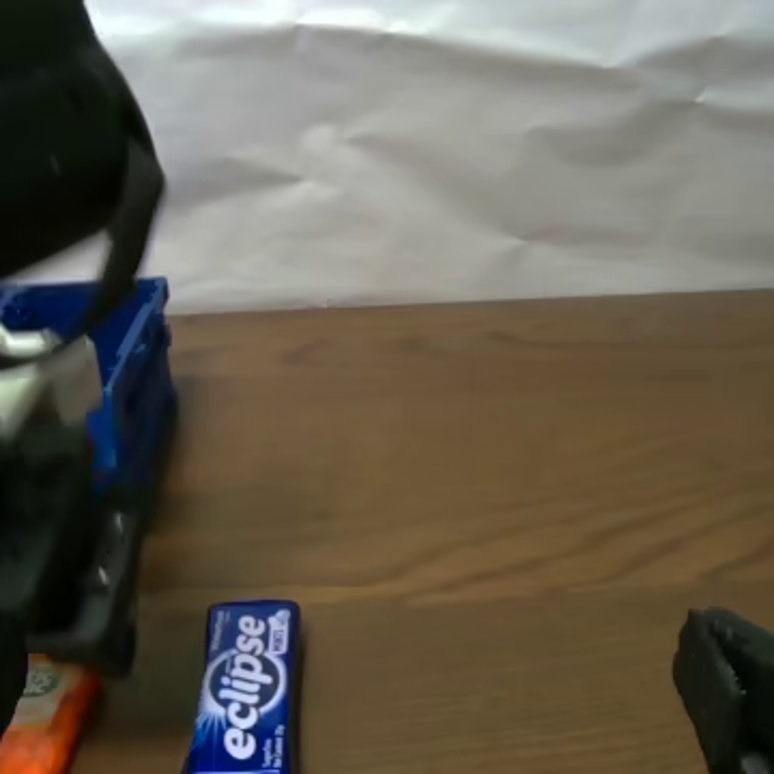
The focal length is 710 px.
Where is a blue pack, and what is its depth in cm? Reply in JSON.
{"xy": [248, 695], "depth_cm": 25.9}
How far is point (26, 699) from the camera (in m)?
0.268
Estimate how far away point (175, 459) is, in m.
0.433
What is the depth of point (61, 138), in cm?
14.8
